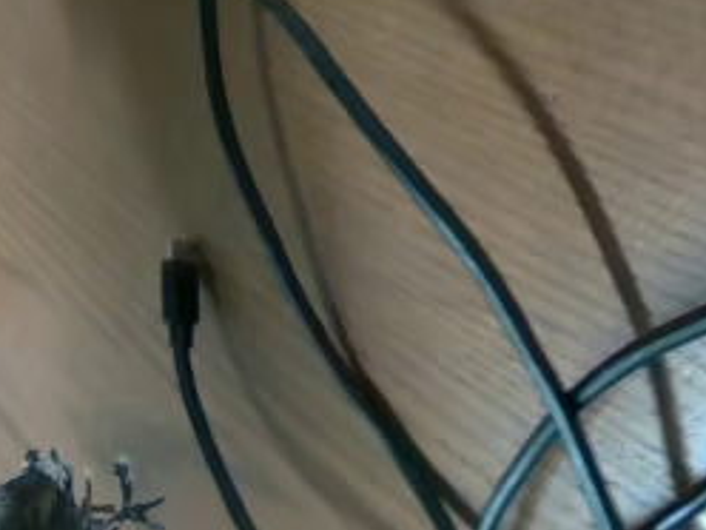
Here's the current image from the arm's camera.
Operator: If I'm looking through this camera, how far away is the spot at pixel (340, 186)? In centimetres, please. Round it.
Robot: 23 centimetres
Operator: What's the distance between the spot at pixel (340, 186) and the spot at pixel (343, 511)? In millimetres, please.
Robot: 85 millimetres
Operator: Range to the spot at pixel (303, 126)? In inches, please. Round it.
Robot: 10 inches
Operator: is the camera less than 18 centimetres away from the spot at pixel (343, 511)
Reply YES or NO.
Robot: NO
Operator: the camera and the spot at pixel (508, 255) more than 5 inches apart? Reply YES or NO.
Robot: YES
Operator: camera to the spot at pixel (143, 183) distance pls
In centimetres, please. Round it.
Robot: 30 centimetres
